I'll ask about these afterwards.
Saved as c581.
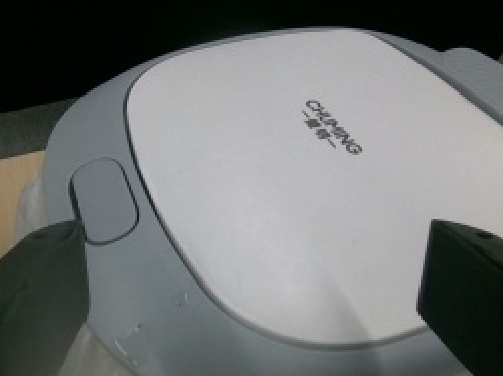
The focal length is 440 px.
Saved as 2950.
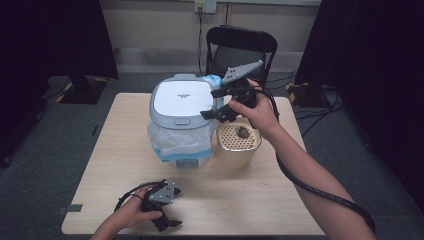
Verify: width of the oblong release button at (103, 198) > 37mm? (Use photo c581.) No
